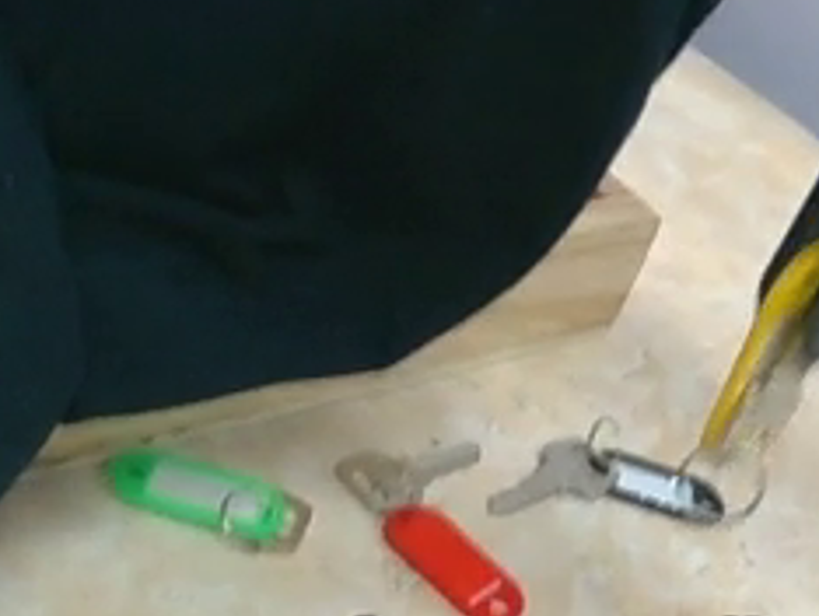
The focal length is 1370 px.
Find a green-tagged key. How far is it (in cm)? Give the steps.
Location: (243, 509)
Opposite edges: (111, 460), (301, 531)
Span in pixels = sqrt((301 - 111)^2 + (531 - 460)^2) = 203 px
Real span ≈ 5.5 cm
Distance = focal length * real span / span in pixels = 1370 * 5.5 / 203 = 37.1 cm
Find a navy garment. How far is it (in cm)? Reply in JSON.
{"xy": [40, 36], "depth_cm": 34.2}
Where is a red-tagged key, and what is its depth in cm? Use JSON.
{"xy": [421, 537], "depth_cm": 39.4}
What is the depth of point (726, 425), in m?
0.257
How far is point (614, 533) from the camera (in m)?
0.433
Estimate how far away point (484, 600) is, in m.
0.386
